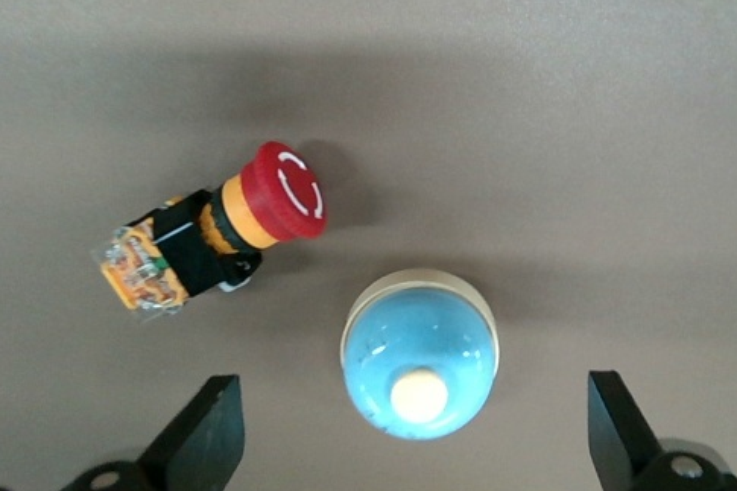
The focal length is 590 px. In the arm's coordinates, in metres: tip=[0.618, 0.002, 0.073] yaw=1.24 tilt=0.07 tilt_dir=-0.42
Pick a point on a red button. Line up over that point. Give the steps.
Red button: at (283, 193)
Spot straight below the gripper: (423, 300)
Offset right in the picture ≈ -0.047 m
Offset up in the picture ≈ 0.044 m
Picture right, in the arm's axes = (cos(yaw), sin(yaw)) = (cos(1.24), sin(1.24)) = (0.325, 0.946)
Picture up, in the arm's axes = (-sin(yaw), cos(yaw)) = (-0.946, 0.325)
Move = offset right × picture right + offset up × picture up = -0.047 × (0.325, 0.946) + 0.044 × (-0.946, 0.325) = (-0.057, -0.030) m
New position = tip + move = (0.618, 0.002) + (-0.057, -0.030) = (0.561, -0.028) m
Length of the move = √((-0.057)² + (-0.030)²) = 0.064 m
Lined up before the move (within 0.02 m)? 0.064 ≥ 0.02, so no
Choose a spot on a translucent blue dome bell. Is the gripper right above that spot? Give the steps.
Translucent blue dome bell: at (421, 330)
Spot straight below the gripper: (423, 300)
Offset right in the picture ≈ 0.000 m
Offset up in the picture ≈ -0.009 m
Picture right, in the arm's axes = (cos(yaw), sin(yaw)) = (cos(1.24), sin(1.24)) = (0.325, 0.946)
Picture up, in the arm's axes = (-sin(yaw), cos(yaw)) = (-0.946, 0.325)
Move = offset right × picture right + offset up × picture up = 0.000 × (0.325, 0.946) + (-0.009) × (-0.946, 0.325) = (0.009, -0.003) m
New position = tip + move = (0.618, 0.002) + (0.009, -0.003) = (0.627, -0.001) m
Length of the move = √(0.009² + (-0.003)²) = 0.009 m
Lined up (within 0.02 m)? 0.009 < 0.02, so yes
